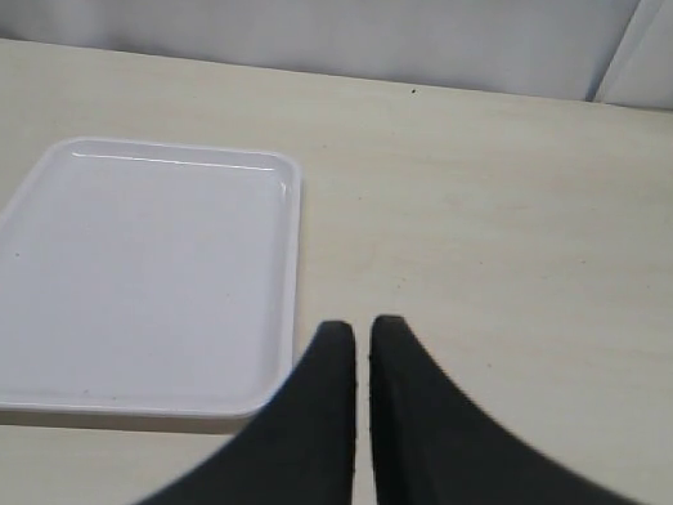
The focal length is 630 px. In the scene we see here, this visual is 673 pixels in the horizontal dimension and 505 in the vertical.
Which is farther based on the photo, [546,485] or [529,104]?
[529,104]

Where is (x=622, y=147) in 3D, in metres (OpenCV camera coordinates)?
(0.295, -0.108, 0.654)

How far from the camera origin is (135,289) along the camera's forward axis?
0.404 m

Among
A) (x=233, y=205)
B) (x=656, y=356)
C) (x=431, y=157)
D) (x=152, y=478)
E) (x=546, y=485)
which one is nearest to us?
(x=546, y=485)

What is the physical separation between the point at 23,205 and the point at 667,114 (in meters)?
0.684

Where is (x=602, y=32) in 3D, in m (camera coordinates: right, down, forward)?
(0.292, -0.241, 0.688)

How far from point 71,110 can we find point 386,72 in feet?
1.132

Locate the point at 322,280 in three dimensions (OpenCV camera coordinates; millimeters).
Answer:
(-10, 19, 431)

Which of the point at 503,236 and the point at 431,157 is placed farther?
the point at 431,157

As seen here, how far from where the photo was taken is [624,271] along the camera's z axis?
479mm

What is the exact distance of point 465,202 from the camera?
1.742ft

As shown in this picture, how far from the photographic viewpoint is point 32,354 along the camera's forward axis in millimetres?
356

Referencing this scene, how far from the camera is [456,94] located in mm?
719

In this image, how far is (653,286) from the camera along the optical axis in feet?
1.532

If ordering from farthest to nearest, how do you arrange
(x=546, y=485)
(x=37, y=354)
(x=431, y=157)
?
1. (x=431, y=157)
2. (x=37, y=354)
3. (x=546, y=485)

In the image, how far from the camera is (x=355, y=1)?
68.0cm

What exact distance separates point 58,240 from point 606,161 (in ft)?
1.634

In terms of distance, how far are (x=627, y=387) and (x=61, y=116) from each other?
1.654ft

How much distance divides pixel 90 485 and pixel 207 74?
0.488m

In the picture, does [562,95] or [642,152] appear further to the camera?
[562,95]

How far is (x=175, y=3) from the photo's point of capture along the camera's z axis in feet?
2.257

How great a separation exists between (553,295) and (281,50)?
433 mm

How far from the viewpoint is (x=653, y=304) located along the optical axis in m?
0.451
